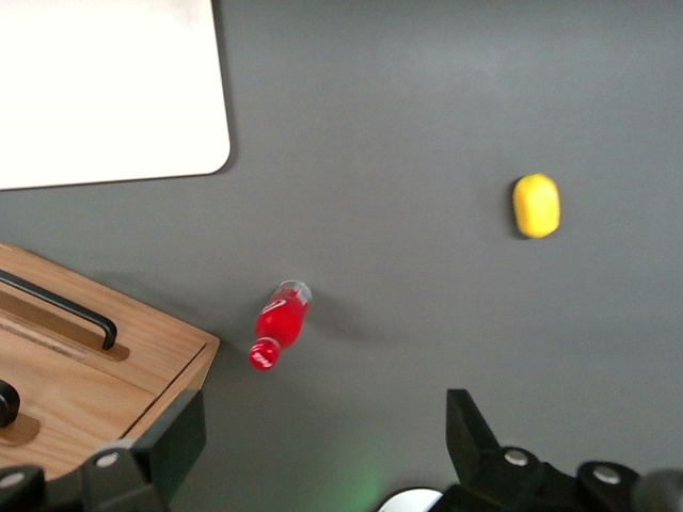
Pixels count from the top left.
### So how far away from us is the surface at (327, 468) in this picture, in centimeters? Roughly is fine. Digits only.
65

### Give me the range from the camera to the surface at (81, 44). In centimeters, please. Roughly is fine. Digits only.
51

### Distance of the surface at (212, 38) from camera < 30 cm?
No.

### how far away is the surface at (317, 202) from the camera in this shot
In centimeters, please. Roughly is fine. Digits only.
56

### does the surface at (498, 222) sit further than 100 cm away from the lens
No.

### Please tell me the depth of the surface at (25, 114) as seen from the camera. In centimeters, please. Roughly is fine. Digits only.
53

